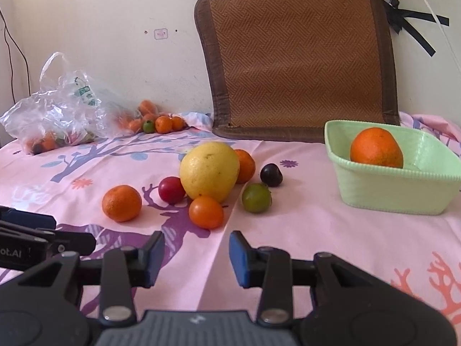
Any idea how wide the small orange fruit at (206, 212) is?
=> about 33 mm
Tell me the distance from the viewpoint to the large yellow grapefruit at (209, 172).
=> about 244 mm
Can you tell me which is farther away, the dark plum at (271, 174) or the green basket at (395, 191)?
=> the dark plum
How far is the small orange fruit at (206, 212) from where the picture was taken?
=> about 233 mm
